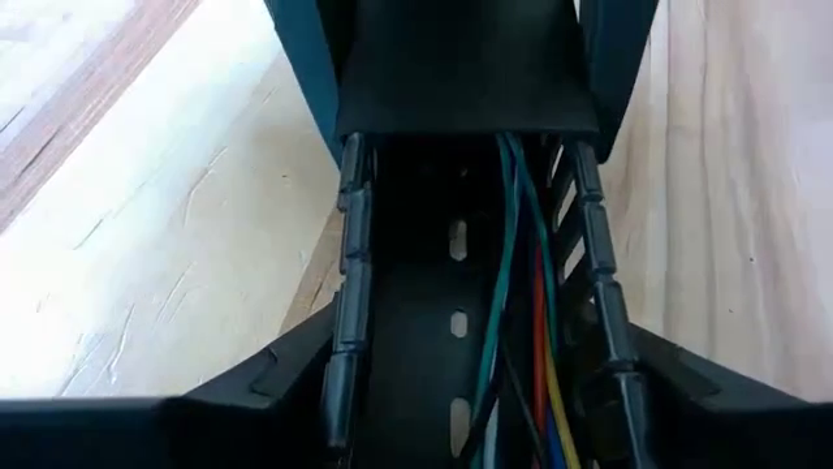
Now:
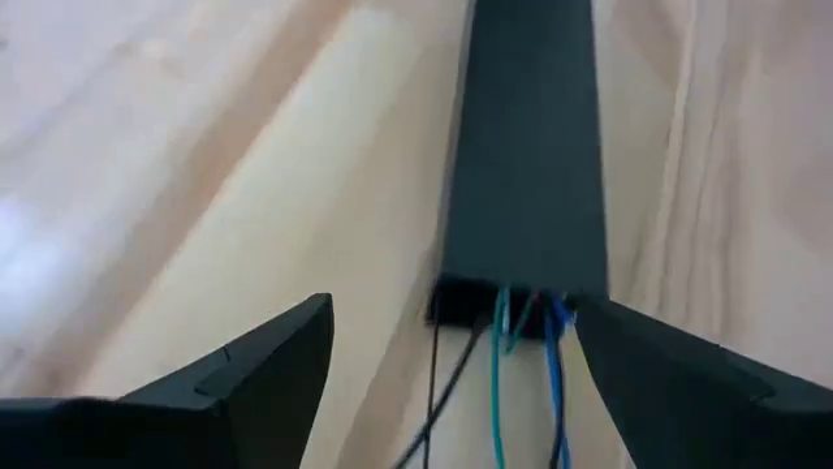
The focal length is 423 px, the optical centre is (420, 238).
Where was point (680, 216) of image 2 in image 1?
[711, 146]
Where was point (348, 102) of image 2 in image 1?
[270, 67]
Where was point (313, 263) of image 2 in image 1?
[224, 262]
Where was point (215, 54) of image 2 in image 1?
[113, 36]
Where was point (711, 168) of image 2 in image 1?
[743, 84]
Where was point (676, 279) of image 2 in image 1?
[721, 226]
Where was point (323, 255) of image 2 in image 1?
[238, 250]
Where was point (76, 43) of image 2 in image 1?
out of view
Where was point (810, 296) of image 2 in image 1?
out of view
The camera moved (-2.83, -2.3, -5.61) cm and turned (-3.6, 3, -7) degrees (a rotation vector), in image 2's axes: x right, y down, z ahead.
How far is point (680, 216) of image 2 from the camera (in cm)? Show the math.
In image 1: (711, 146)
Lens distortion: small
With the camera's turn undone = (711, 146) rotated by (3.6, -3, 7) degrees = (693, 156)
Parallax in y = 156 - 216 = -60 px
Pixels from centre = 156 - 238 = -82 px
Depth = (focal length * move down - pixels from centre * move ahead) / parallax = (423 * (-2.3) - (-82) * (-5.61)) / (-60) = (-972.9 - 460.02) / (-60) = -1432.92 / (-60) = 23.9 cm
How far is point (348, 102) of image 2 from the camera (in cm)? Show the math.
In image 1: (270, 67)
Lens distortion: small
With the camera's turn undone = (270, 67) rotated by (3.6, -3, 7) degrees = (265, 12)
Parallax in y = 12 - 102 = -90 px
Pixels from centre = 12 - 238 = -226 px
Depth = (focal length * move down - pixels from centre * move ahead) / parallax = (423 * (-2.3) - (-226) * (-5.61)) / (-90) = (-972.9 - 1267.86) / (-90) = -2240.76 / (-90) = 24.9 cm
